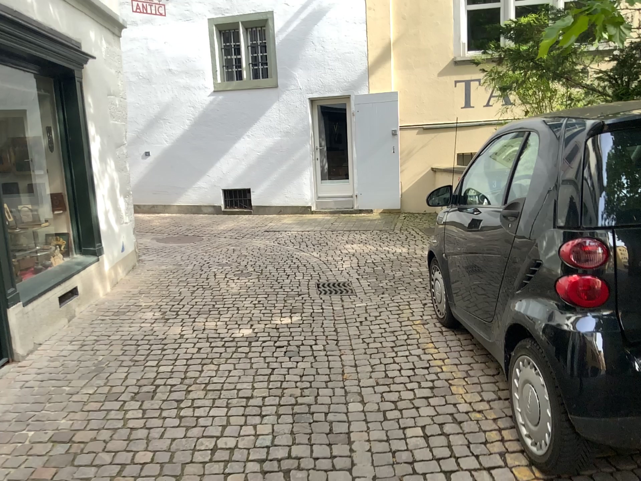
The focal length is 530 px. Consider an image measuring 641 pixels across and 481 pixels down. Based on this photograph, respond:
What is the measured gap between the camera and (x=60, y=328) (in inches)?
169

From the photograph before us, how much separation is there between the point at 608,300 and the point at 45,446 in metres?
2.63

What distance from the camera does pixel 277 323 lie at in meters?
4.54

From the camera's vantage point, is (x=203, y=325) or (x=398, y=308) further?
(x=398, y=308)

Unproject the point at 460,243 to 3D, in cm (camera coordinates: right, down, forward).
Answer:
(90, 1, 328)

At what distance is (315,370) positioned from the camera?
3514 mm

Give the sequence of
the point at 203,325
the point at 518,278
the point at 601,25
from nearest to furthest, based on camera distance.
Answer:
the point at 518,278 → the point at 601,25 → the point at 203,325

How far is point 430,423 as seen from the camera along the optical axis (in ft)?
9.10

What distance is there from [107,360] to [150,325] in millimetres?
796

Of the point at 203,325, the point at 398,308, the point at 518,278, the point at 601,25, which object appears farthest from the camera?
the point at 398,308

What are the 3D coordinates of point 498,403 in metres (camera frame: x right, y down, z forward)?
(1.01, 0.90, 2.93)

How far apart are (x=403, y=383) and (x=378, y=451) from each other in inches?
29.9

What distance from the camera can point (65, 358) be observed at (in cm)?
372

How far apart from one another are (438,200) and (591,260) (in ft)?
5.33

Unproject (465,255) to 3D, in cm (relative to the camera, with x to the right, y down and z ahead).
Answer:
(92, 9, 325)

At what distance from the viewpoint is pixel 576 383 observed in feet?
6.50

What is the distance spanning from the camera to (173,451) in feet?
8.49

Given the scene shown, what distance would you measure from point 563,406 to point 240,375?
2.04 m

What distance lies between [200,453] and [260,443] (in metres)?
0.30

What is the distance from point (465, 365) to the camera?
3.46 meters

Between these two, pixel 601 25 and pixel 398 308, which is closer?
pixel 601 25

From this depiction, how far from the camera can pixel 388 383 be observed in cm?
328
